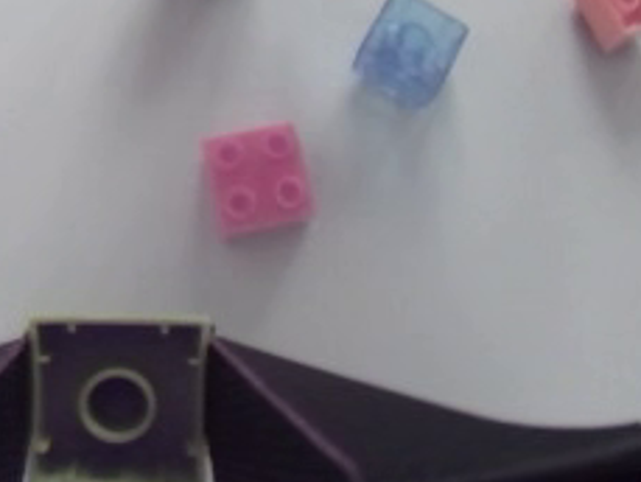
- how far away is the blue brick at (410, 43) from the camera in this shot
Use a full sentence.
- The blue brick at (410, 43) has a depth from the camera of 8 in.
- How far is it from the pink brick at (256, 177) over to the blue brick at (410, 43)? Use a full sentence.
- The direct distance between the pink brick at (256, 177) and the blue brick at (410, 43) works out to 3 in.
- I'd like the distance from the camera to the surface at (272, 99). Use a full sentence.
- From where the picture was taken, the surface at (272, 99) is about 9 in away.
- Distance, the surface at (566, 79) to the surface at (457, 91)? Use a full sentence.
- Measured in 3D, the distance from the surface at (566, 79) to the surface at (457, 91) is 2 in.
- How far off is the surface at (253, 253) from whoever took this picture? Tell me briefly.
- The camera depth at the surface at (253, 253) is 9 in.
